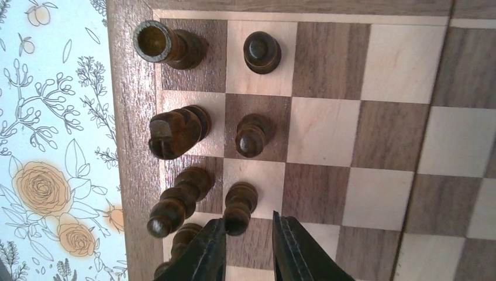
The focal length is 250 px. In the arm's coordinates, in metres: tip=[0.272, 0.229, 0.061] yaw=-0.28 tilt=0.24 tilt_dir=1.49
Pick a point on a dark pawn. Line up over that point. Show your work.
Dark pawn: pixel (240, 205)
Where the gripper would land: (256, 209)
Gap right in the image ≈ -0.007 m
Gap up in the image ≈ 0.005 m
Image right, in the arm's axes = (cos(yaw), sin(yaw)) = (cos(-0.28), sin(-0.28)) = (0.961, -0.276)
Image up, in the arm's axes = (-sin(yaw), cos(yaw)) = (0.276, 0.961)
Move = gap right × image right + gap up × image up = -0.007 × (0.961, -0.276) + 0.005 × (0.276, 0.961) = (-0.005, 0.007) m
New position = tip + move = (0.272, 0.229) + (-0.005, 0.007) = (0.267, 0.236) m
Distance to move = √((-0.005)² + 0.007²) = 0.009 m
Lined up before the move (within 0.02 m)? 0.009 < 0.02, so yes
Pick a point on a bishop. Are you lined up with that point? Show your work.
Bishop: pixel (172, 205)
Where the gripper would land: (256, 209)
Gap right in the image ≈ -0.031 m
Gap up in the image ≈ 0.012 m
Image right, in the arm's axes = (cos(yaw), sin(yaw)) = (cos(-0.28), sin(-0.28)) = (0.961, -0.276)
Image up, in the arm's axes = (-sin(yaw), cos(yaw)) = (0.276, 0.961)
Move = gap right × image right + gap up × image up = -0.031 × (0.961, -0.276) + 0.012 × (0.276, 0.961) = (-0.026, 0.020) m
New position = tip + move = (0.272, 0.229) + (-0.026, 0.020) = (0.246, 0.249) m
Distance to move = √((-0.026)² + 0.020²) = 0.033 m
Lined up (within 0.02 m)? 0.033 ≥ 0.02, so no
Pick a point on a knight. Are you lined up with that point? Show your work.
Knight: pixel (172, 132)
Where the gripper would land: (256, 209)
Gap right in the image ≈ -0.027 m
Gap up in the image ≈ 0.039 m
Image right, in the arm's axes = (cos(yaw), sin(yaw)) = (cos(-0.28), sin(-0.28)) = (0.961, -0.276)
Image up, in the arm's axes = (-sin(yaw), cos(yaw)) = (0.276, 0.961)
Move = gap right × image right + gap up × image up = -0.027 × (0.961, -0.276) + 0.039 × (0.276, 0.961) = (-0.015, 0.045) m
New position = tip + move = (0.272, 0.229) + (-0.015, 0.045) = (0.257, 0.274) m
Distance to move = √((-0.015)² + 0.045²) = 0.047 m
Lined up (within 0.02 m)? 0.047 ≥ 0.02, so no
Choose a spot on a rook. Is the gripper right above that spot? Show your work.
Rook: pixel (161, 44)
Where the gripper would land: (256, 209)
Gap right in the image ≈ -0.031 m
Gap up in the image ≈ 0.068 m
Image right, in the arm's axes = (cos(yaw), sin(yaw)) = (cos(-0.28), sin(-0.28)) = (0.961, -0.276)
Image up, in the arm's axes = (-sin(yaw), cos(yaw)) = (0.276, 0.961)
Move = gap right × image right + gap up × image up = -0.031 × (0.961, -0.276) + 0.068 × (0.276, 0.961) = (-0.011, 0.074) m
New position = tip + move = (0.272, 0.229) + (-0.011, 0.074) = (0.261, 0.303) m
Distance to move = √((-0.011)² + 0.074²) = 0.075 m
Lined up (within 0.02 m)? 0.075 ≥ 0.02, so no
